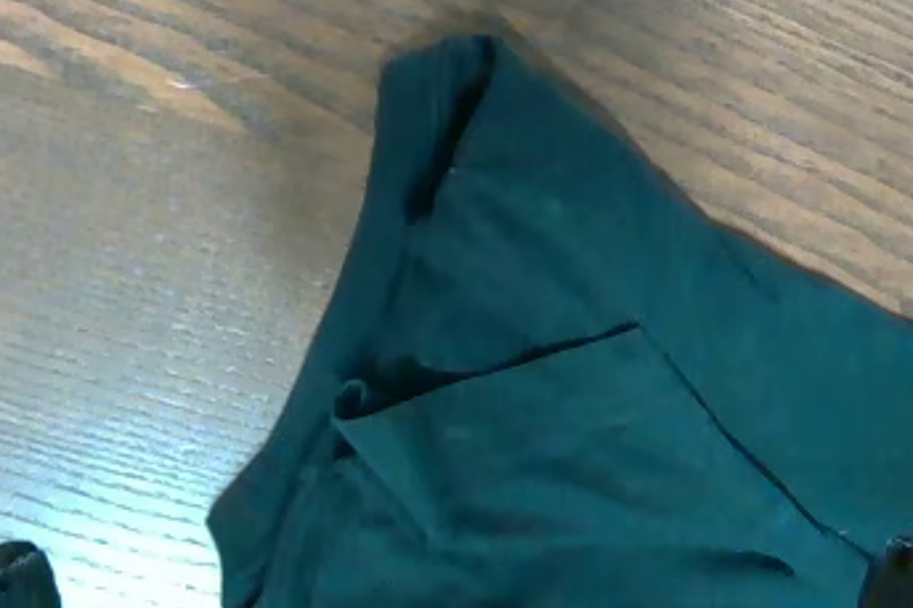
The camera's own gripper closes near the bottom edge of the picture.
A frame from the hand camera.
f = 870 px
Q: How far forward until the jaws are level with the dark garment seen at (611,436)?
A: 0.168 m.
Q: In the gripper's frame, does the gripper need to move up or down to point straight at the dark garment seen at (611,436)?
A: Down.
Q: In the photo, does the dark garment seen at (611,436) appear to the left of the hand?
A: No.
